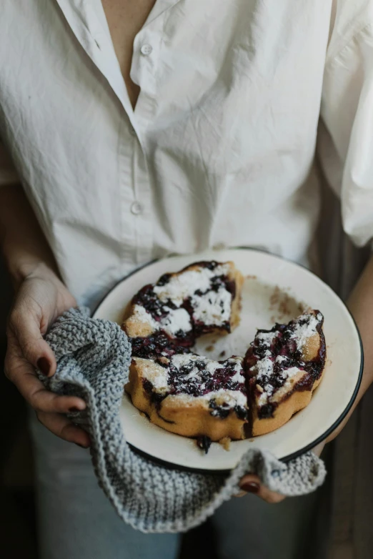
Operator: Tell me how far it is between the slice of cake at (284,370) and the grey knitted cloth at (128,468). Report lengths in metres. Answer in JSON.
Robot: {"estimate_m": 0.159}
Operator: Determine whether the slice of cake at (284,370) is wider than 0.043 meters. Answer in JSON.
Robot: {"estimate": true}
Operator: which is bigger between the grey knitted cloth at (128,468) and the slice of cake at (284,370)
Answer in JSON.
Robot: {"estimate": "grey knitted cloth"}
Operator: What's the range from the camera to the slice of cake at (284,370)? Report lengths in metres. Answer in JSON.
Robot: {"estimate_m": 0.696}
